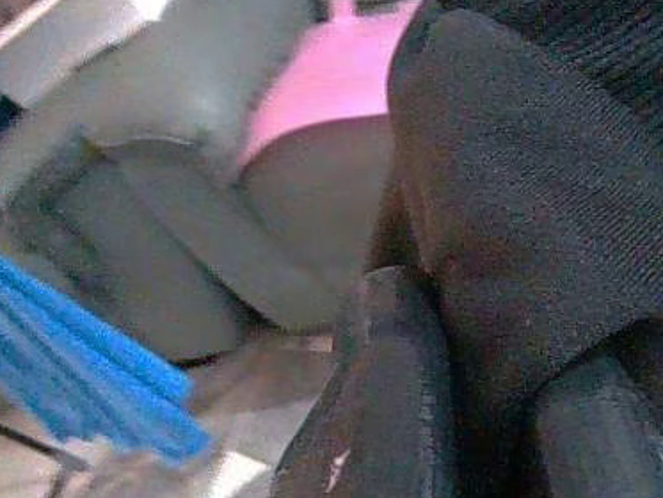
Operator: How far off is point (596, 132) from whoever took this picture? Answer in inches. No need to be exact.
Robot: It's about 3 in away.
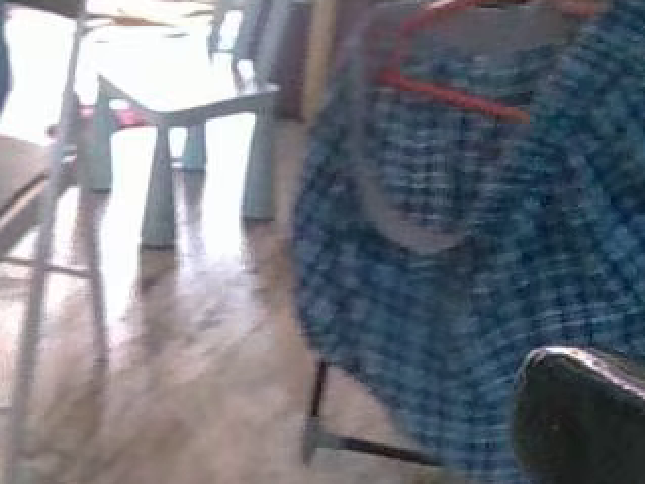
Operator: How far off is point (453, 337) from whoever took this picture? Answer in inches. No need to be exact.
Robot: It's about 24 in away.
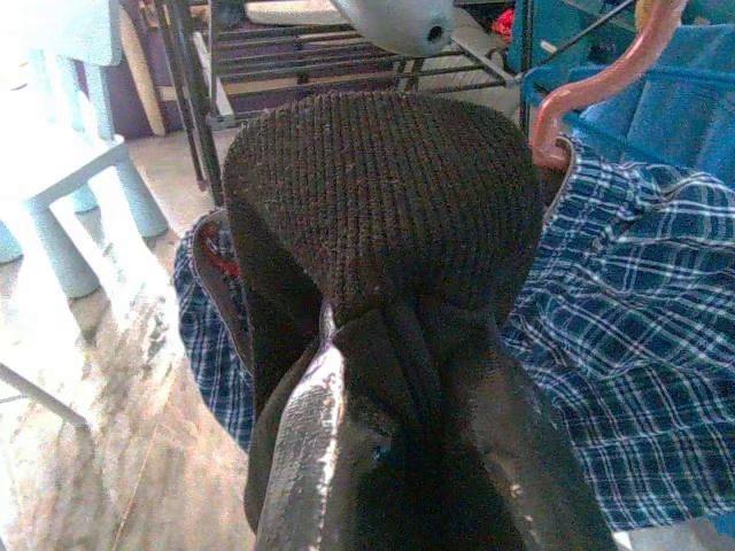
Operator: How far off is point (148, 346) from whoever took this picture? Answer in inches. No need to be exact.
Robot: It's about 37 in away.
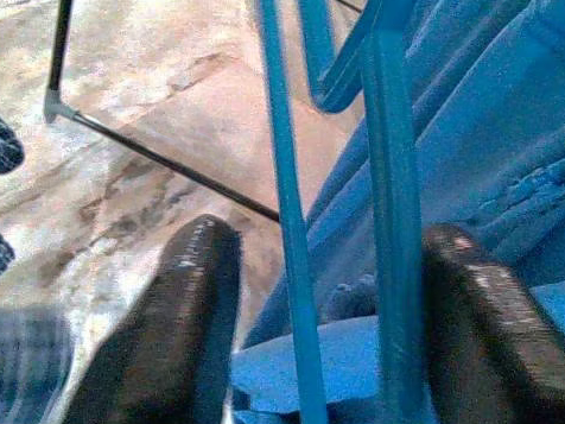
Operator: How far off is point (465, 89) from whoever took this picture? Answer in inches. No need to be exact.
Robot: It's about 7 in away.
